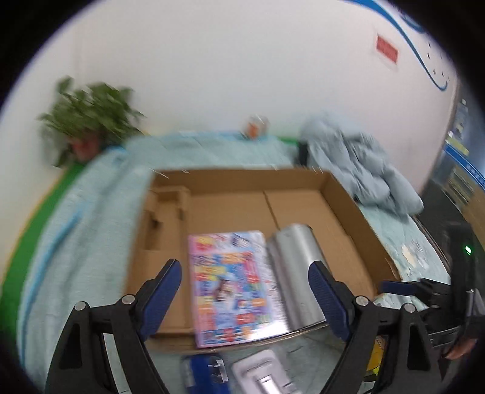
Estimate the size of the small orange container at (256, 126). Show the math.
True size ≈ 9.7 cm
Edge pixels: (246, 123), (266, 133)
Size in pixels = √((266 - 246)² + (133 - 123)²) = 22 px
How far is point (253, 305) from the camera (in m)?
0.23
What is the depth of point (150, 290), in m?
0.08
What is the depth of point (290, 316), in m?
0.22
